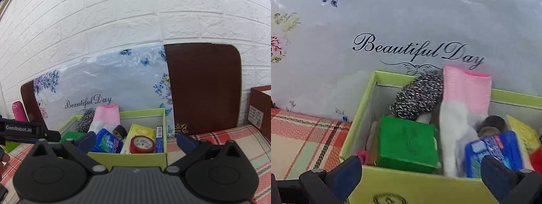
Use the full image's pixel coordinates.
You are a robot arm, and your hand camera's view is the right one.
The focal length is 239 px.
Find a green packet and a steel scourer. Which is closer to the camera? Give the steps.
Green packet: at (406, 143), depth ≈ 24.6 cm
Steel scourer: at (421, 92), depth ≈ 29.4 cm
Compare the depths: 24.6 < 29.4
Closer: green packet
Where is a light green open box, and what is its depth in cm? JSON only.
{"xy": [424, 197], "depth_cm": 21.7}
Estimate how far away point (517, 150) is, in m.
0.21
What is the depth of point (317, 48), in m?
0.30
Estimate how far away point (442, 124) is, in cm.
27.3
